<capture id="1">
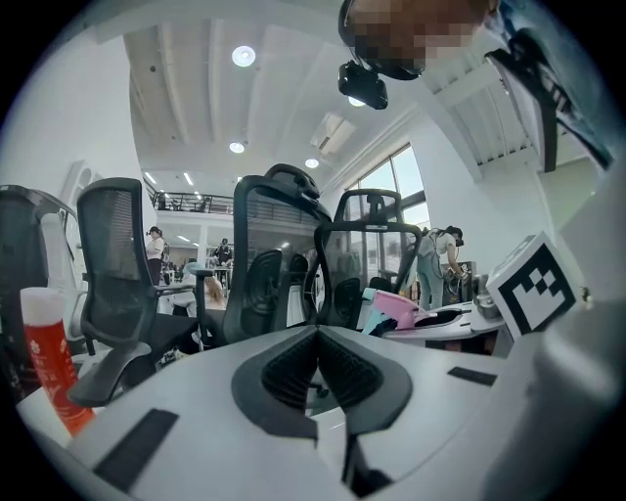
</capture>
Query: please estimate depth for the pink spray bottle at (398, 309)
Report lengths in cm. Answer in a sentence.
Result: Seen from the camera, the pink spray bottle at (398, 309) lies at a depth of 16 cm.
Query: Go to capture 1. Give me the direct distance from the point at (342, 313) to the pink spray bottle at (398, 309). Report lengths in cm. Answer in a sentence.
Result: In the real scene, the point at (342, 313) and the pink spray bottle at (398, 309) are separated by 64 cm, point to point.
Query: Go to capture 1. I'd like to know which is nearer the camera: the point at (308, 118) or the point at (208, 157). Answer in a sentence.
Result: Between the point at (308, 118) and the point at (208, 157), the one that comes first in depth is the point at (308, 118).
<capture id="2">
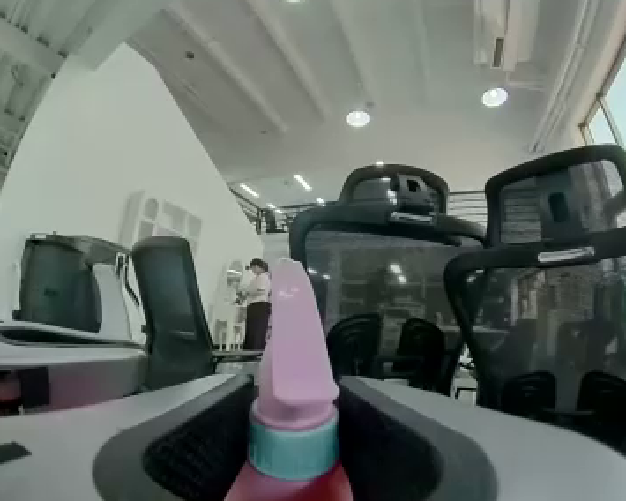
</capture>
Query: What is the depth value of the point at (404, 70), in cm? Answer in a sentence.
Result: The camera is separated from the point at (404, 70) by 432 cm.
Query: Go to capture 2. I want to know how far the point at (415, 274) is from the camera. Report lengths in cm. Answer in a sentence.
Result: The camera sees the point at (415, 274) at a depth of 61 cm.
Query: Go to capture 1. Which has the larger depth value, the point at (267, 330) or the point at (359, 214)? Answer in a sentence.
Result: Between the point at (267, 330) and the point at (359, 214), the more distant from the lens is the point at (359, 214).
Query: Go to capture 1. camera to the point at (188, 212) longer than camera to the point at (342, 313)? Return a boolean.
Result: True
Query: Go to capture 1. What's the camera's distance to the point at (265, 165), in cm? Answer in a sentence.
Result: The point at (265, 165) is at a depth of 498 cm.
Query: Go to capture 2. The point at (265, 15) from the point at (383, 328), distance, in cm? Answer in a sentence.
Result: The actual distance between the point at (265, 15) and the point at (383, 328) is close to 542 cm.
